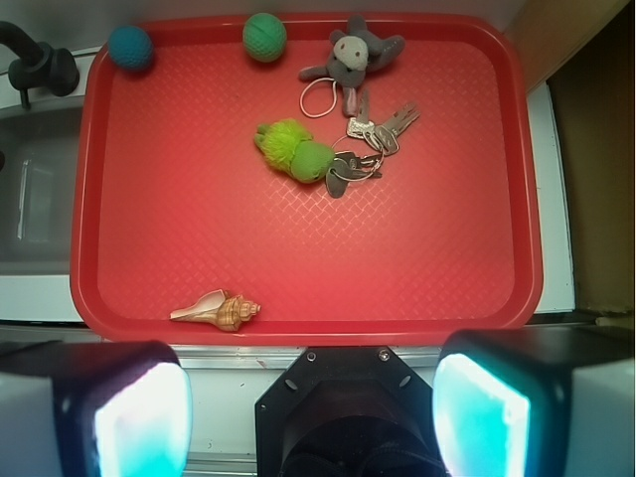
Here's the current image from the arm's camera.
Say the depth of the surface at (427, 297). (in centimetres) Roughly is fine. Tell me briefly. Answer: 29 centimeters.
The surface at (530, 230) closer than 41 centimeters to the lens? Answer: yes
Distance of the surface at (548, 295) from camera < 59 centimeters? Answer: yes
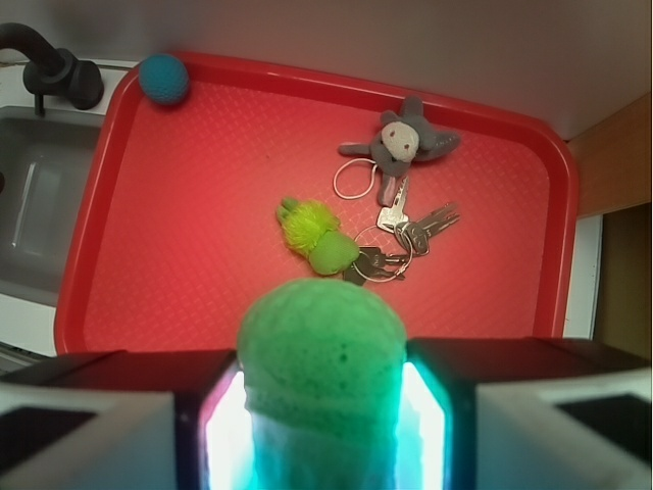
Say the depth of the surface at (119, 158). (in centimetres) Roughly is fine. Tell me briefly. Answer: 29 centimeters.
The surface at (528, 241) closer than 10 centimeters to the lens? Answer: no
Distance of the surface at (76, 80) from camera < 40 centimeters? Answer: yes
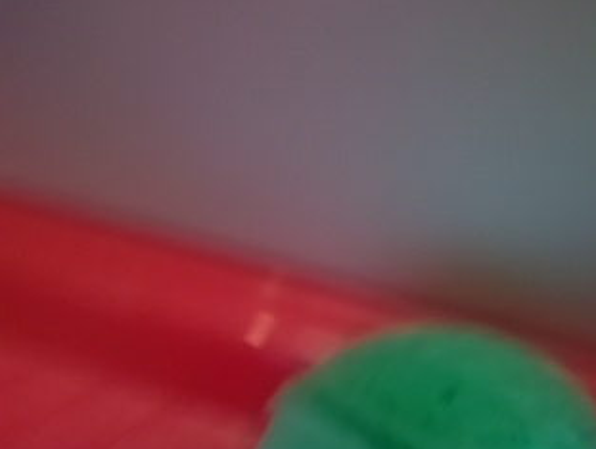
Say the depth of the surface at (18, 426). (in centimetres) Roughly is fine. Tell me briefly. Answer: 10 centimeters.
The surface at (50, 448) closer than 7 centimeters to the lens? Answer: no
Distance of the surface at (140, 411) from camera < 7.2 centimeters? Answer: no
